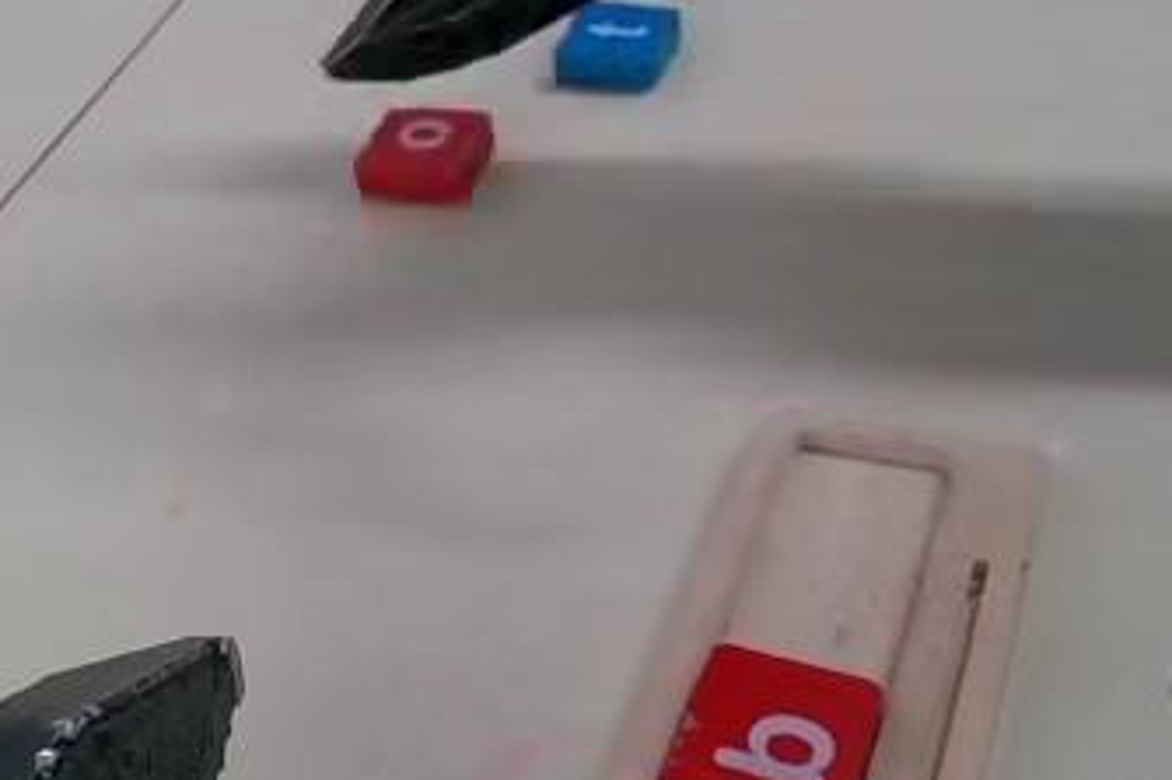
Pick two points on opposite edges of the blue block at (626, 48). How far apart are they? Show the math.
Physical size ≈ 3.1 cm
Edge pixels: (561, 43), (673, 52)
Size in the image = √((673 − 561)² + (52 − 43)²) = 112 px
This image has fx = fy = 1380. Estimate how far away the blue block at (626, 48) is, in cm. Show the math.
Distance from the camera = focal length × physical size / size in the image = 1380 × 3.1 / 112 = 38.2 cm
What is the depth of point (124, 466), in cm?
29.2
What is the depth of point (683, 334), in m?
0.306
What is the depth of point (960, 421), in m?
0.282
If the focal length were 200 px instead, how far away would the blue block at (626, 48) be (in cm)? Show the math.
Distance from the camera = focal length × physical size / size in the image = 200 × 3.1 / 112 = 5.5 cm
